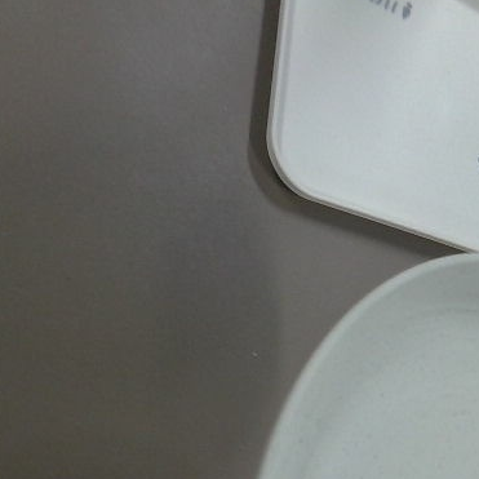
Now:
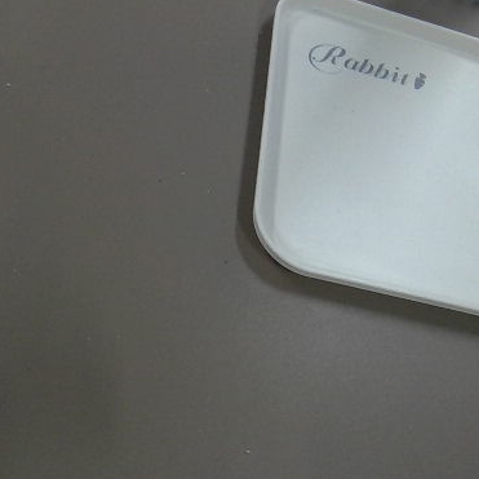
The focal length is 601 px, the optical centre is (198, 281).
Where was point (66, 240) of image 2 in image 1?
[102, 150]
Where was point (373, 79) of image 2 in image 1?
[369, 3]
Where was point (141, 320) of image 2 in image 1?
[171, 234]
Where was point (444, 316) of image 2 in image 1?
[407, 239]
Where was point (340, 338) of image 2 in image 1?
[329, 256]
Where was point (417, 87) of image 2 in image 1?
[404, 16]
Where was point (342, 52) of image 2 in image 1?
out of view
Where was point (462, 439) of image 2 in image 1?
hidden
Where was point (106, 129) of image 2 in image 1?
[133, 32]
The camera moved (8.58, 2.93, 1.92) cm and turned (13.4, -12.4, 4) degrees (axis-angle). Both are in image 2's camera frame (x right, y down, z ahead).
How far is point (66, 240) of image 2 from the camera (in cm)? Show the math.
In image 1: (102, 150)
Lens distortion: small
Without the rotation = (102, 150) rotated by (-13.4, 12.4, -4) degrees = (230, 296)
Parallax in x = 230 - 66 = 164 px
Pixels from centre = 230 - 198 = 32 px
Depth = (focal length * move right - pixels from centre * move ahead) / parallax = (601 * 8.58 - 32 * 1.92) / 164 = (5156.58 - 61.44) / 164 = 5095.14 / 164 = 31.1 cm
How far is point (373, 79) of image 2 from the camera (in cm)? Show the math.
In image 1: (369, 3)
Lens distortion: small
Without the rotation = (369, 3) rotated by (-13.4, 12.4, -4) degrees = (485, 129)
Parallax in x = 485 - 373 = 112 px
Pixels from centre = 485 - 198 = 287 px
Depth = (focal length * move right - pixels from centre * move ahead) / parallax = (601 * 8.58 - 287 * 1.92) / 112 = (5156.58 - 551.04) / 112 = 4605.54 / 112 = 41.1 cm
